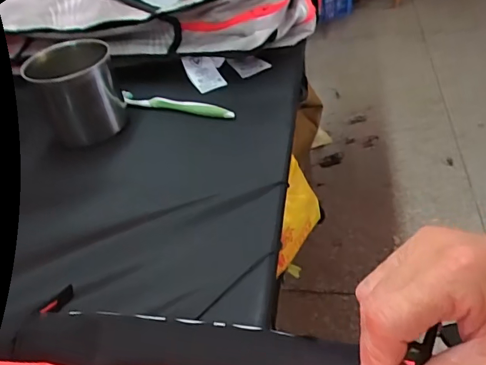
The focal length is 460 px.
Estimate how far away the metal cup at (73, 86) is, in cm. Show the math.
Opposite edges: (59, 42), (90, 145)
Physical size across the line of sight ≈ 13.2 cm
Apparent size = √((90 − 59)² + (145 − 42)²) = 108 px
Depth = focal length × physical size ÷ apparent size = 460 × 13.2 ÷ 108 = 56.2 cm
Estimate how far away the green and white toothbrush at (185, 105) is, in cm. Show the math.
Opposite edges: (123, 97), (234, 114)
Physical size across the line of sight ≈ 14.4 cm
Apparent size = √((234 − 123)² + (114 − 97)²) = 112 px
Depth = focal length × physical size ÷ apparent size = 460 × 14.4 ÷ 112 = 59.1 cm
